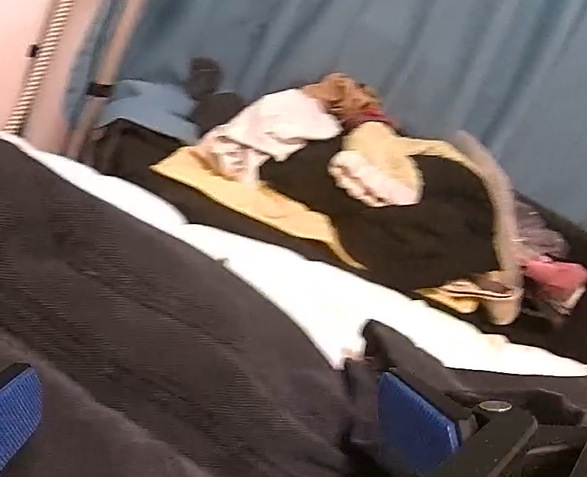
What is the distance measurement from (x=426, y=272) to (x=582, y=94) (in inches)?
35.37

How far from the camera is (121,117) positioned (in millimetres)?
1100

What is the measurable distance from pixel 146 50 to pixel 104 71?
0.964 feet

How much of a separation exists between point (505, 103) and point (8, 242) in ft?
4.849

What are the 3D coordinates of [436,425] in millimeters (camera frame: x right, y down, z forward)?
(29, 37, 110)

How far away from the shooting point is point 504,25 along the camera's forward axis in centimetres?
137.2

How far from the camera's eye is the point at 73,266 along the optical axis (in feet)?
0.770

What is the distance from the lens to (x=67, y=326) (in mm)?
222

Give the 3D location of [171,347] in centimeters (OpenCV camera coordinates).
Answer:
(-4.8, 4.4, 22.5)

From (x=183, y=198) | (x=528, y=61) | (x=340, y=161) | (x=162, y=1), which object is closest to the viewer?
(x=183, y=198)

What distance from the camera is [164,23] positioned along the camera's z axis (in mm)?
1257

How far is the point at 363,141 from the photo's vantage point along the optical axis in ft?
3.606

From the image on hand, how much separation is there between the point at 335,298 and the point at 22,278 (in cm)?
25.8

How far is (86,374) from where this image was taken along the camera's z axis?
0.217 metres

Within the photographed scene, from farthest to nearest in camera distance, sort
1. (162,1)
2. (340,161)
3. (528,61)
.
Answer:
(528,61) > (162,1) > (340,161)

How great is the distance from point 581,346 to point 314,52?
88.9 centimetres

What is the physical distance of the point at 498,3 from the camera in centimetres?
135.7

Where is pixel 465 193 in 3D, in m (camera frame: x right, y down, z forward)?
(0.343, -0.088, 1.123)

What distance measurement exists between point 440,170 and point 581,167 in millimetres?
764

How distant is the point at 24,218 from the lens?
0.751 feet

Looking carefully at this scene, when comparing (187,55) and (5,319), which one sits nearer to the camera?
(5,319)

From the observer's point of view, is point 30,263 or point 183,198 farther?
point 183,198

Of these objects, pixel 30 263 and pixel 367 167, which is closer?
pixel 30 263
